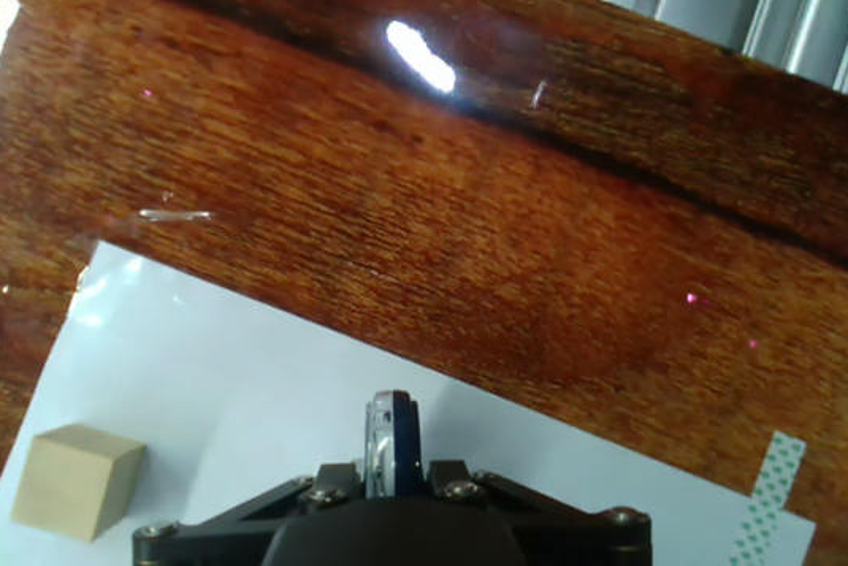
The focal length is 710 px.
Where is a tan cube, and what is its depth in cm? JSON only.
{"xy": [75, 492], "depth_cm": 24.7}
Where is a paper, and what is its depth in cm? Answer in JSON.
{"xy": [187, 368], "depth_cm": 27.9}
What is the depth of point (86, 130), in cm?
28.4
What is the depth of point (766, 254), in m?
0.282
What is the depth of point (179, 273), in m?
0.281
